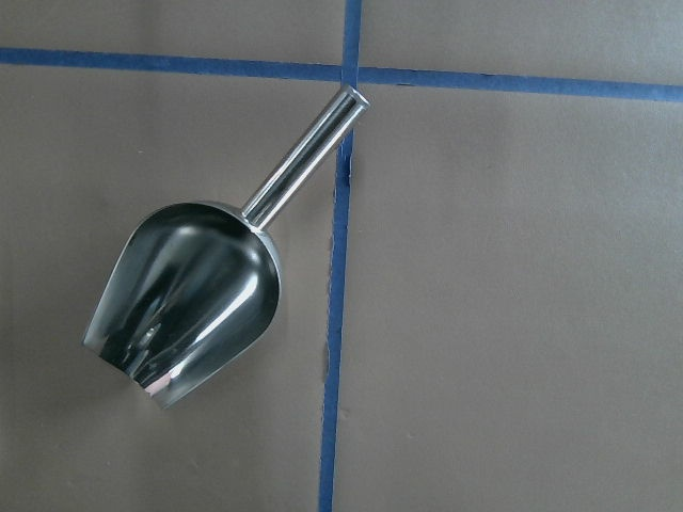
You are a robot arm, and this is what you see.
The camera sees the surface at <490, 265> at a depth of 33.3 cm.
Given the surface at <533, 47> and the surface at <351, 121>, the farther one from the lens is the surface at <533, 47>.
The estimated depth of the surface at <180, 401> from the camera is 34.3 cm.
